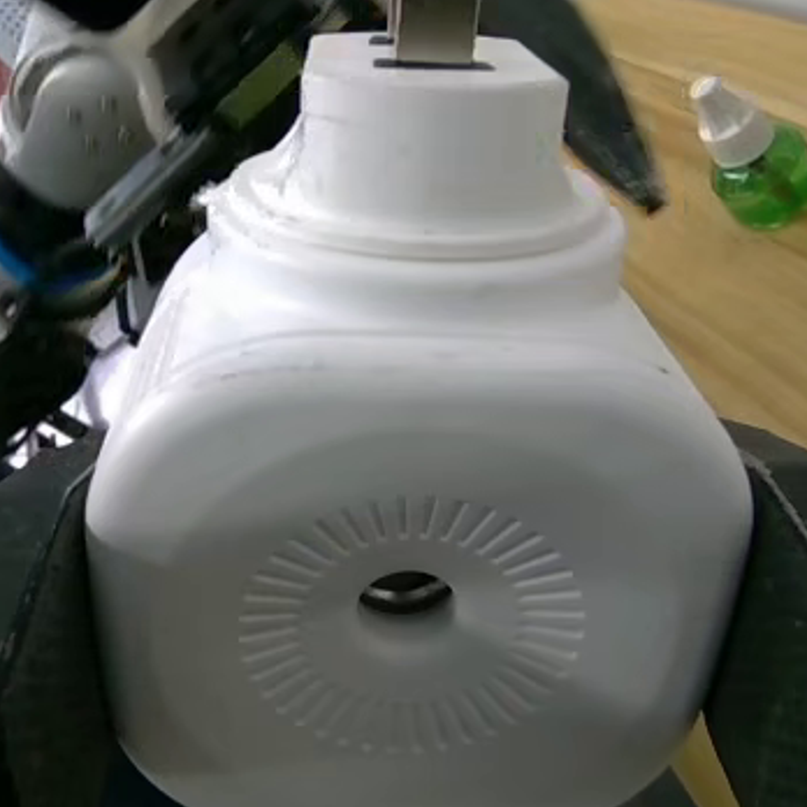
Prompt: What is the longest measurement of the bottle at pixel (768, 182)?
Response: 82mm.

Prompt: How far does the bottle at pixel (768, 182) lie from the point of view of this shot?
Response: 438mm.

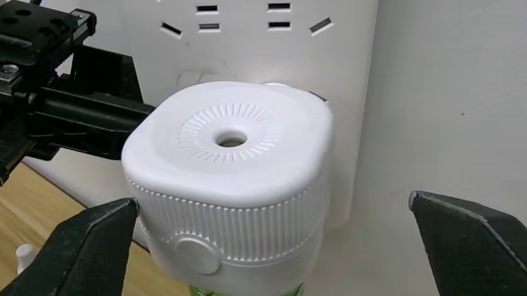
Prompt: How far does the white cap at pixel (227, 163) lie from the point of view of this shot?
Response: 100mm.

